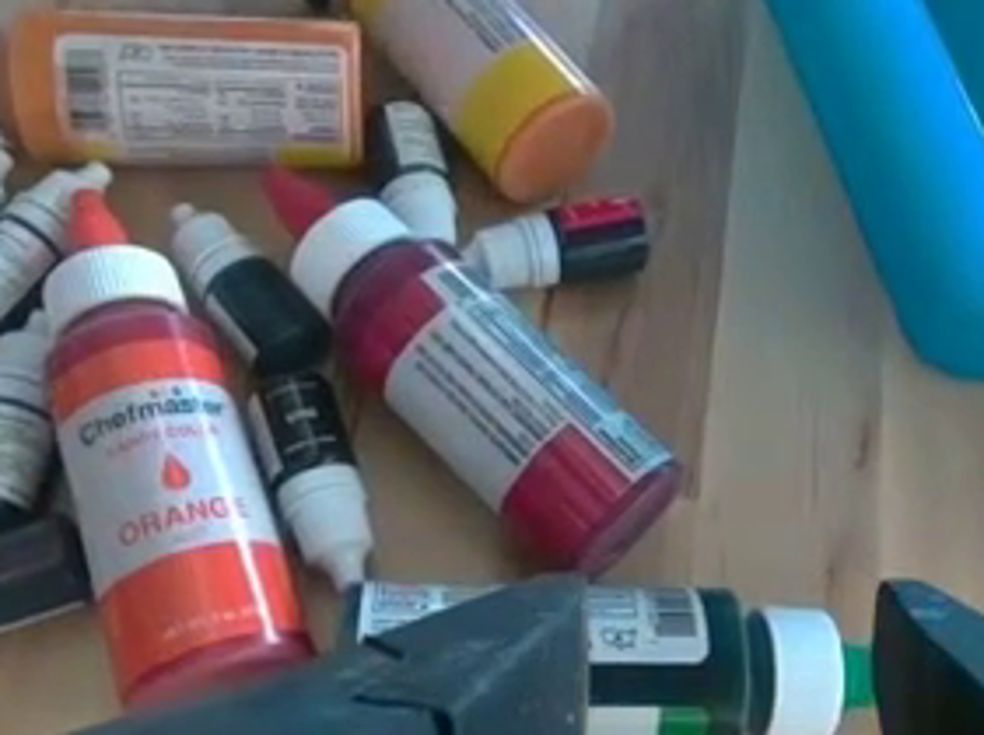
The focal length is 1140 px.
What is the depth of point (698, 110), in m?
0.323
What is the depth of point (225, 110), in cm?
26.3
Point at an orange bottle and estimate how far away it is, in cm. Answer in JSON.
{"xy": [120, 89], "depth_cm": 25.7}
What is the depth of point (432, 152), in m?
0.280
